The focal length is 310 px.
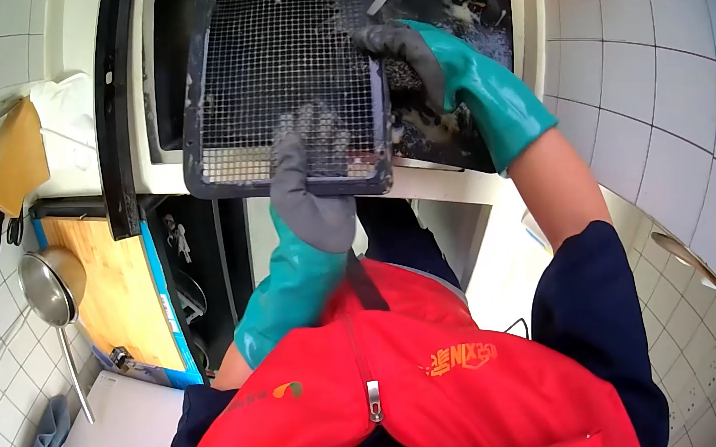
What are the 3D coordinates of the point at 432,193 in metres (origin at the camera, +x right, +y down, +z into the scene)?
(0.140, -0.055, 0.563)

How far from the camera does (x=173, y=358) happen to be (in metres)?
0.630

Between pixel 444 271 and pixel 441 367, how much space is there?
0.430 meters

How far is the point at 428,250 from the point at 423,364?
0.521 metres

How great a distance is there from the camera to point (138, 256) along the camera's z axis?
1.622ft

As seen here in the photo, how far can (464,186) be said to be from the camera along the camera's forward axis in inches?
21.96

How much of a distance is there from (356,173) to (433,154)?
6.29 inches

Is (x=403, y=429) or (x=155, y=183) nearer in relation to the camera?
(x=403, y=429)

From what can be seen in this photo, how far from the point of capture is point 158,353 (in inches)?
24.33

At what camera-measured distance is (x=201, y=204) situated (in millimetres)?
863

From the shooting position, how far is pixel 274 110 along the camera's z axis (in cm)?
35.8

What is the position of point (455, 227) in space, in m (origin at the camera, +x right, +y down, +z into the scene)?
(0.296, 0.010, 0.902)

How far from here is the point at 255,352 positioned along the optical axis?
325 millimetres

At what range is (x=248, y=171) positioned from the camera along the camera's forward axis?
14.04 inches

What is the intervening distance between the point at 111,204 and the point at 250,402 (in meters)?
0.449

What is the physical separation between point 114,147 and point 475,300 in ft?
2.771

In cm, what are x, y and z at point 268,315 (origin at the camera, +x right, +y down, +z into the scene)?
(-10.0, 10.6, 33.0)

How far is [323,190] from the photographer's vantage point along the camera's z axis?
0.370 m

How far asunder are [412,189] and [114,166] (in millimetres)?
544
